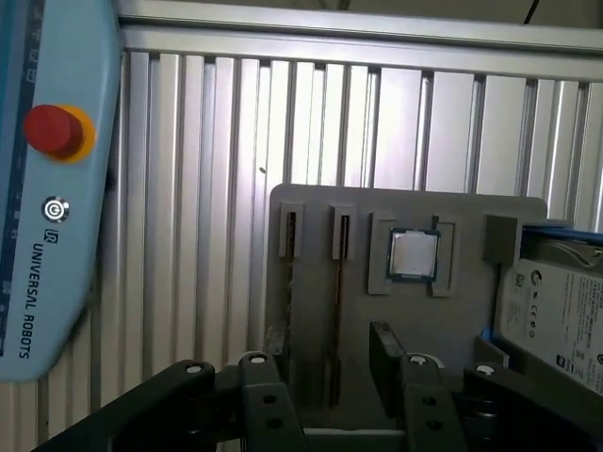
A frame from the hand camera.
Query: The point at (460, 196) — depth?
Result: around 0.272m
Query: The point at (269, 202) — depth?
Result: around 0.270m
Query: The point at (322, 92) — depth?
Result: around 0.271m
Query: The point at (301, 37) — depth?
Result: around 0.271m
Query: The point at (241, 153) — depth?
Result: around 0.273m
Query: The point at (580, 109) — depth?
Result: around 0.279m
